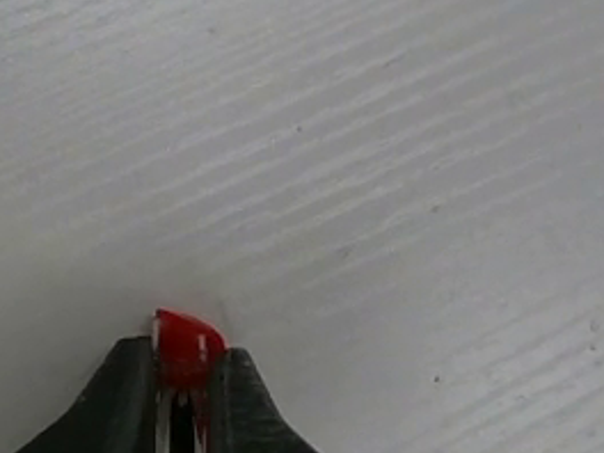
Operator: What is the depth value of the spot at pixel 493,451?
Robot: 16.4 cm from the camera.
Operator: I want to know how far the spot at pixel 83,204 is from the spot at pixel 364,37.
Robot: ~5.4 cm
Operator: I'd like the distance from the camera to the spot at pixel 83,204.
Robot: Close to 14.5 cm.
